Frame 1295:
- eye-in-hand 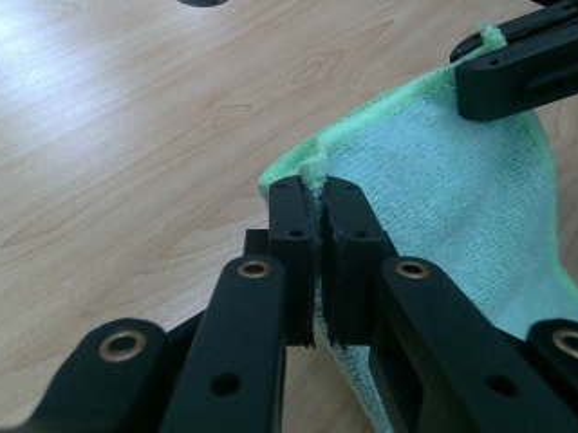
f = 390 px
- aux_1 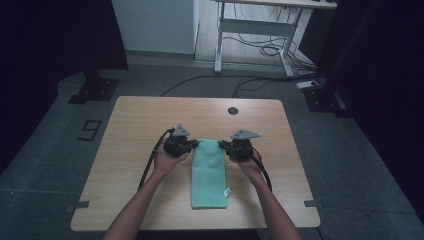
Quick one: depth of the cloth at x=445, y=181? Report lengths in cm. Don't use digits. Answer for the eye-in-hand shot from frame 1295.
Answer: fourteen centimetres
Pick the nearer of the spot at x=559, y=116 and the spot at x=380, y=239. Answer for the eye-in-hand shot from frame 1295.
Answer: the spot at x=380, y=239
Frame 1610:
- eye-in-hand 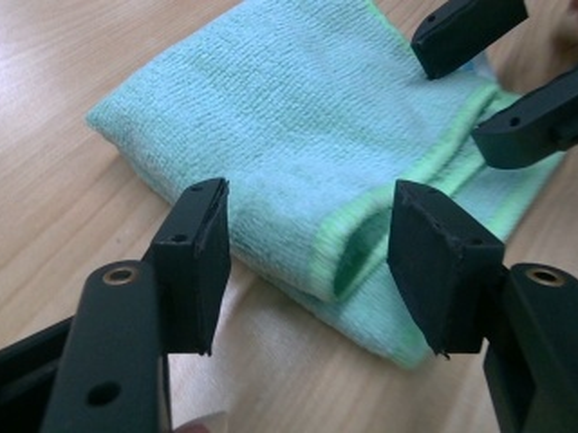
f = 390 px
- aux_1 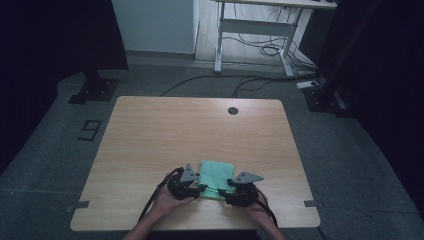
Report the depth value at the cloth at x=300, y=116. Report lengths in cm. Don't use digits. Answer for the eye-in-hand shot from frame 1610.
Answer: fourteen centimetres
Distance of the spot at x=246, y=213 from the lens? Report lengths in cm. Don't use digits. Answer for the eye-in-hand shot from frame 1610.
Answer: ten centimetres
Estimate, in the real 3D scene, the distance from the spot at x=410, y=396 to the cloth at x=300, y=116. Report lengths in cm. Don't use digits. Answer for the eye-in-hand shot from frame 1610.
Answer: ten centimetres
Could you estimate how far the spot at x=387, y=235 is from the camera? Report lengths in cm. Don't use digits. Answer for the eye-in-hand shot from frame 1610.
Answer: eleven centimetres
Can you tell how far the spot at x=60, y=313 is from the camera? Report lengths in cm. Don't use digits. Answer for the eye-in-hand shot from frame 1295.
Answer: sixteen centimetres
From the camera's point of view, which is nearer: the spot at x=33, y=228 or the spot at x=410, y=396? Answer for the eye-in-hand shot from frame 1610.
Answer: the spot at x=410, y=396
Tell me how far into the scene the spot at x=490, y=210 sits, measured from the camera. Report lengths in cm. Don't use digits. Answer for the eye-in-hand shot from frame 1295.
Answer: fifteen centimetres
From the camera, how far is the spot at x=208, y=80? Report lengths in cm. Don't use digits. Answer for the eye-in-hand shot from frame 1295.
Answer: twenty-six centimetres
